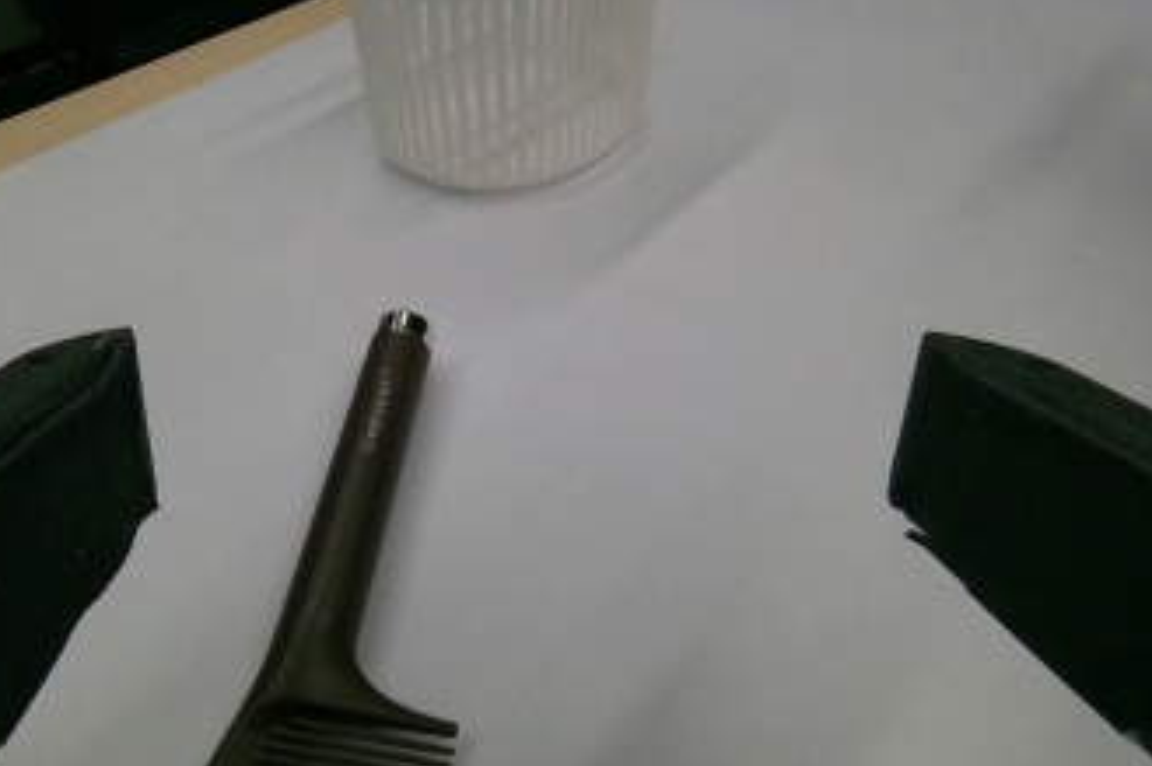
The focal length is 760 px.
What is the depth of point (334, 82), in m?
0.394
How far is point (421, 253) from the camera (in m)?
0.286
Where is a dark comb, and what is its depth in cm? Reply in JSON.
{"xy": [316, 725], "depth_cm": 15.8}
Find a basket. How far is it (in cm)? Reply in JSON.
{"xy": [502, 19], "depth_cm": 24.9}
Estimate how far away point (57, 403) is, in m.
0.076
